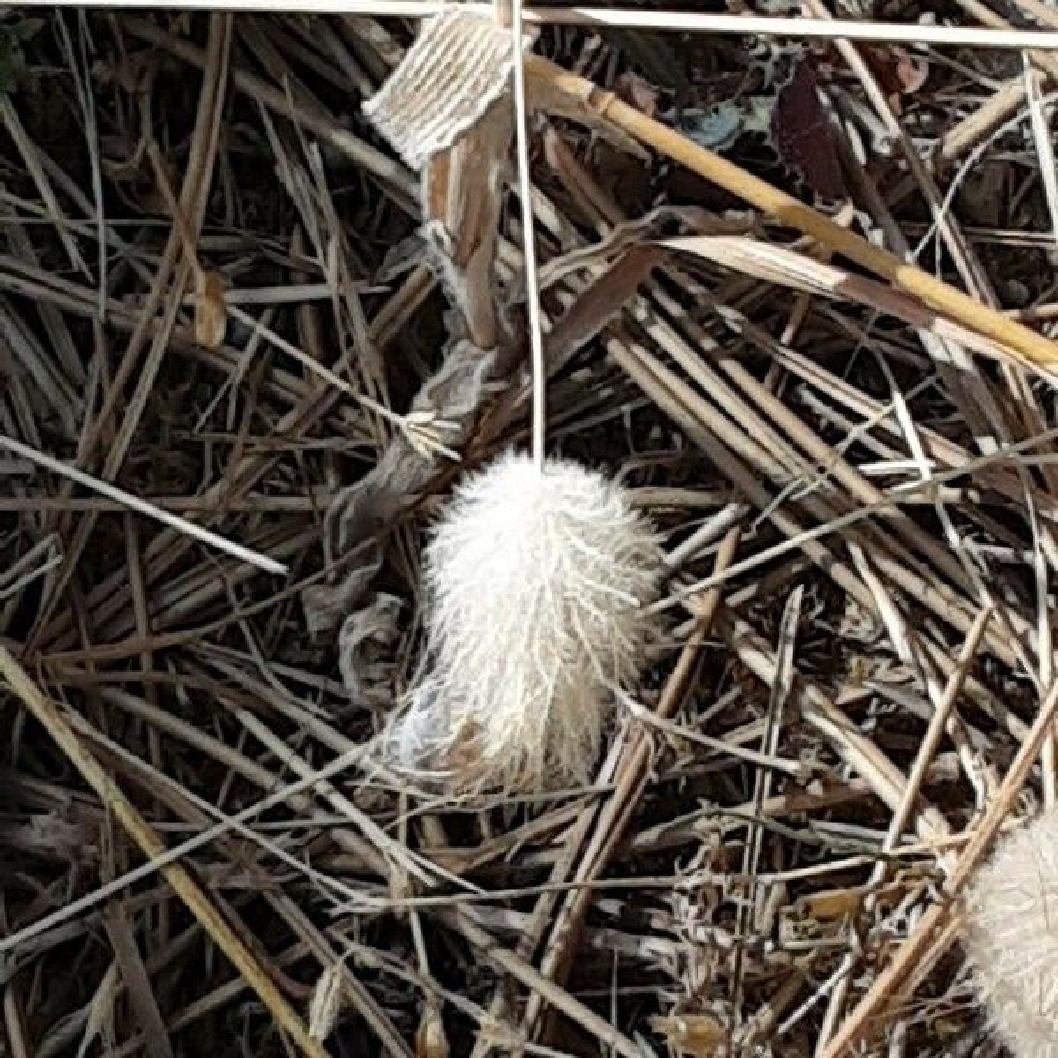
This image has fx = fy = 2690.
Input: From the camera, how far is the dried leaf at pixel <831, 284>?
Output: About 24.9 centimetres.
